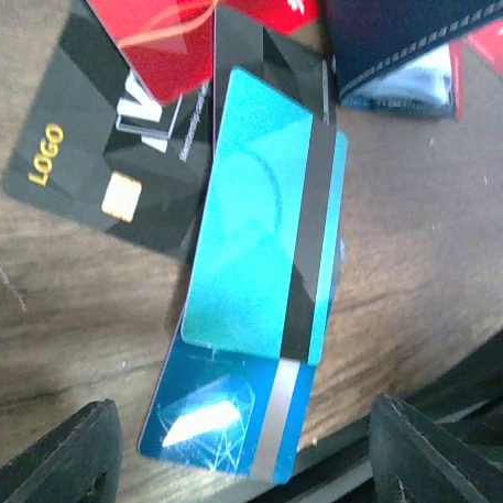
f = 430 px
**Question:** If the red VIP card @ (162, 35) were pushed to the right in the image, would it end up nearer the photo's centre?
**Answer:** Yes

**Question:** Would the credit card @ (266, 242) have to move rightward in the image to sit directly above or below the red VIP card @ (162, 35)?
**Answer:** No

